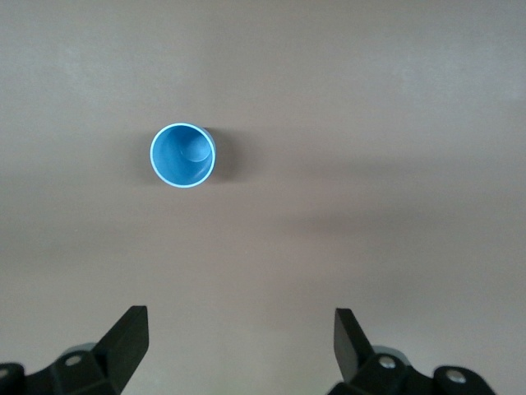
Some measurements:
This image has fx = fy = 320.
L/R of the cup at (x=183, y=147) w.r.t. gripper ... left
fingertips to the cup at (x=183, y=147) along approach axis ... 33.3 centimetres
